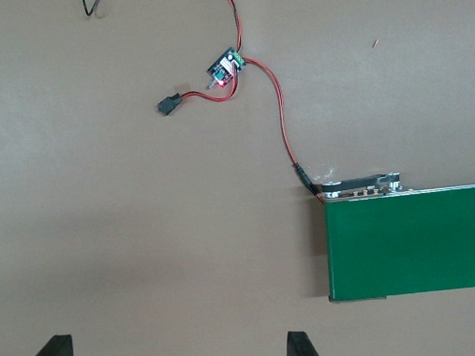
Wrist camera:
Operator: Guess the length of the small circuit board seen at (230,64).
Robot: 0.064 m
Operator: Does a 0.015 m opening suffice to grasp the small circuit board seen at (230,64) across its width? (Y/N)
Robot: N
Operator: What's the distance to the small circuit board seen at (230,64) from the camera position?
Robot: 0.538 m
